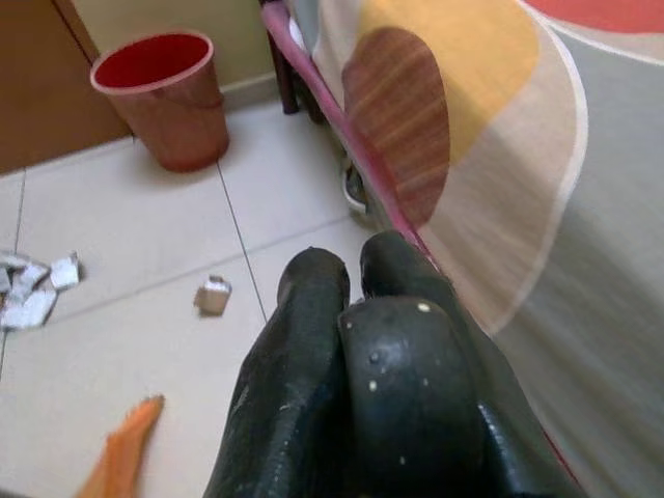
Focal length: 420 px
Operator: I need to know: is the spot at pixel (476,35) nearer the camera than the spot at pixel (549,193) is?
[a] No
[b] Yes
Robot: a
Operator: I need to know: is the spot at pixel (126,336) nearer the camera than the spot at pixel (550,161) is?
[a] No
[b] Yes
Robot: a
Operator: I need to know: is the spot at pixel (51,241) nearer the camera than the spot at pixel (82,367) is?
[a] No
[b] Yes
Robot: a
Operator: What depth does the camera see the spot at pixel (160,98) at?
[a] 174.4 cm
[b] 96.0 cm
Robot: b
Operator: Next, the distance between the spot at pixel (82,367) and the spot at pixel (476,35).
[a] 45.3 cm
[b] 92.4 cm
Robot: b
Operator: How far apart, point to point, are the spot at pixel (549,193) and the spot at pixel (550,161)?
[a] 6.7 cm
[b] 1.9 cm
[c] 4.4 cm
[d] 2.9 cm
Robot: d
